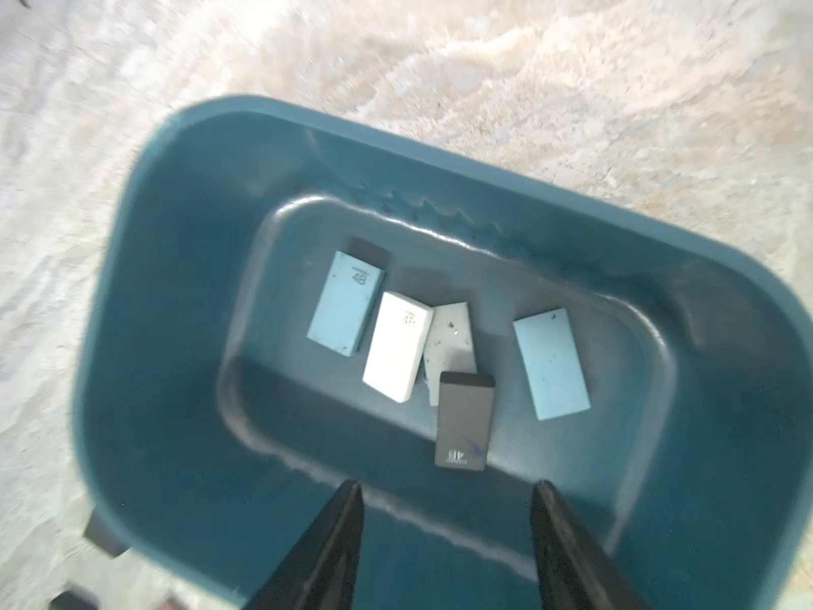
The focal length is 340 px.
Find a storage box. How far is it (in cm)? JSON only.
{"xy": [194, 158], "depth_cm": 13.3}
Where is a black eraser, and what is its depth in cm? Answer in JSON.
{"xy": [466, 419], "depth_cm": 15.6}
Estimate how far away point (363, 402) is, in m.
0.181
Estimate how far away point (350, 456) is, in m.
0.182
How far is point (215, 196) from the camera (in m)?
0.150
